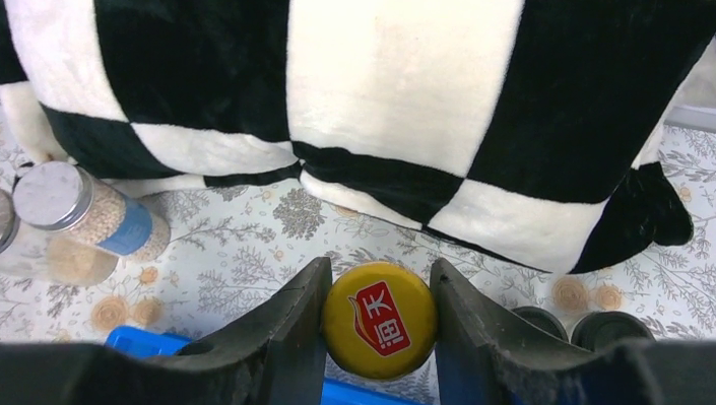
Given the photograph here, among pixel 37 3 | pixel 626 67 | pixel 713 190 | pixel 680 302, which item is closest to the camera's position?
pixel 626 67

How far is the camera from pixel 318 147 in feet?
1.208

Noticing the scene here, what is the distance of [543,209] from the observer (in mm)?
356

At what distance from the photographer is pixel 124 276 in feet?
1.624

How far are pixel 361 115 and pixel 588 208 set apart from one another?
0.680 feet

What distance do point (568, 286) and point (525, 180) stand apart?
18.7cm

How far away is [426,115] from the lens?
0.318 metres

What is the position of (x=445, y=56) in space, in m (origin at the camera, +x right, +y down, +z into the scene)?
(0.059, -0.098, 0.294)

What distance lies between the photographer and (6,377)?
3.4 centimetres

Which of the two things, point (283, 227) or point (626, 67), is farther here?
point (283, 227)

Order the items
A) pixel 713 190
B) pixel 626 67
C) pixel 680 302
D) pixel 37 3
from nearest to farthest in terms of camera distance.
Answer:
pixel 626 67
pixel 37 3
pixel 680 302
pixel 713 190

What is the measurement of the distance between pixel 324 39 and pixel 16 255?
312 millimetres

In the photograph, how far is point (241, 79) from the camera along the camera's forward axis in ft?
1.097

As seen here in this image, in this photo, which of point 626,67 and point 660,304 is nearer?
point 626,67

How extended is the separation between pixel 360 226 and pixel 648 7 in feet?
1.077

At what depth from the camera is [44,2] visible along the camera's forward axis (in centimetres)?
35.2

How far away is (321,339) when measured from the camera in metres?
0.118

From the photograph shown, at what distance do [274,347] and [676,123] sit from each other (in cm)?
60.8

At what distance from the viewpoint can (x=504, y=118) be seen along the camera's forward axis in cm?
31.0

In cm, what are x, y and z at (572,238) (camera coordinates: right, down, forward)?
(19.5, 3.2, 38.7)

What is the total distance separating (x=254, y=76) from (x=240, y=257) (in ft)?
0.756

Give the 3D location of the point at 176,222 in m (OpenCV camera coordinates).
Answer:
(-0.207, 0.023, 0.511)

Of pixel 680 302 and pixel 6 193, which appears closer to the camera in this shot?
pixel 6 193
